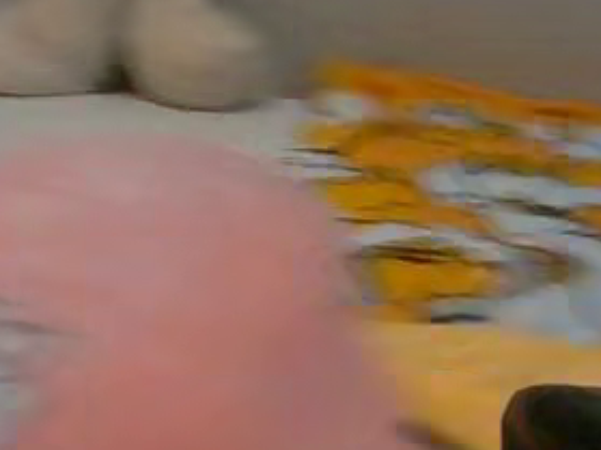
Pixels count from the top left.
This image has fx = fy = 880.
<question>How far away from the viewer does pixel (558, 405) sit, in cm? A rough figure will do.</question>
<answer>10</answer>
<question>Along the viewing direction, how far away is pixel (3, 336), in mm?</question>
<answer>258</answer>
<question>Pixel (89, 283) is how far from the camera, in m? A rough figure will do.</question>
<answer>0.28</answer>
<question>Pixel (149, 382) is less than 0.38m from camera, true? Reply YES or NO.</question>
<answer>YES</answer>
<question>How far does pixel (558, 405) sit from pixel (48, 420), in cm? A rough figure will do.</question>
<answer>17</answer>
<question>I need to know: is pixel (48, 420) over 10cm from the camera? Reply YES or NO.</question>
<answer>YES</answer>
